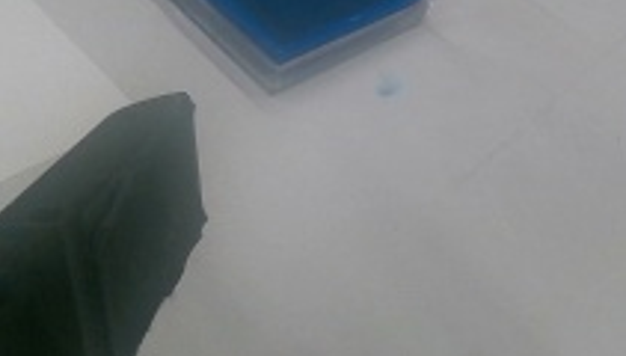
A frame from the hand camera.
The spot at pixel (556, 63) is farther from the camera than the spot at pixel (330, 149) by 5.9 centimeters.
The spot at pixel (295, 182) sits 20.8 centimeters from the camera.
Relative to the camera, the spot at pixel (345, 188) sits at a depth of 21.1 centimeters.
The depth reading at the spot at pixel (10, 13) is 22.8 centimeters.
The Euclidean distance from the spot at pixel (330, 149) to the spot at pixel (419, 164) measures 3.2 centimeters.
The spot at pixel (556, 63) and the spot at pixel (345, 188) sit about 13.2 centimeters from each other.
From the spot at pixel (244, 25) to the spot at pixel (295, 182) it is 6.1 centimeters.
